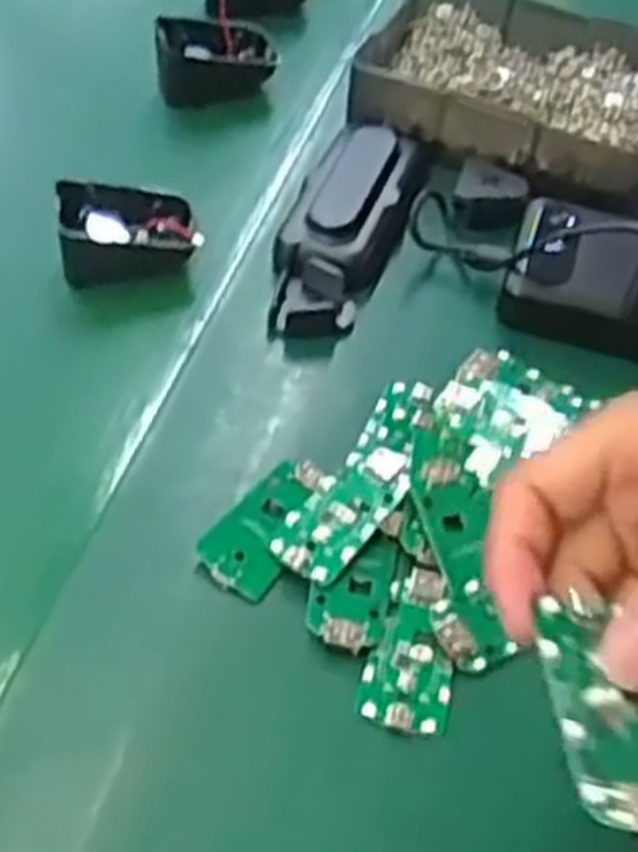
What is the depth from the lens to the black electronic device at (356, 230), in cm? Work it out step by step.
Edges: (392, 129), (280, 338)
Actual span across the view ≈ 11.6 cm
Apparent span = sqrt((392 - 280)^2 + (338 - 129)^2) = 237 px
Focal length ≈ 1120 px
Distance = focal length * actual span / apparent span = 1120 * 11.6 / 237 = 54.8 cm
